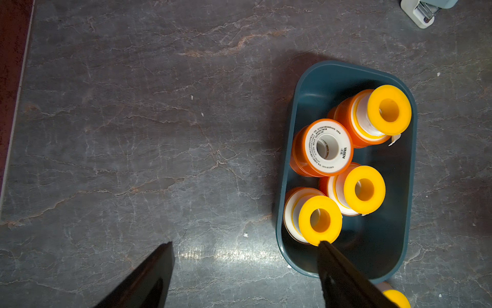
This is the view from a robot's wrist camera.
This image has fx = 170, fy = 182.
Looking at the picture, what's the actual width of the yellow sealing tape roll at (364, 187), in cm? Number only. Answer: 5.7
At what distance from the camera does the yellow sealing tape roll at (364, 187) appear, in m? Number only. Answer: 0.234
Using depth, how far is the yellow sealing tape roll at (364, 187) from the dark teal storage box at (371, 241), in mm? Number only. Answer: 76
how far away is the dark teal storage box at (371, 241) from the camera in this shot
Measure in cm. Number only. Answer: 24.6
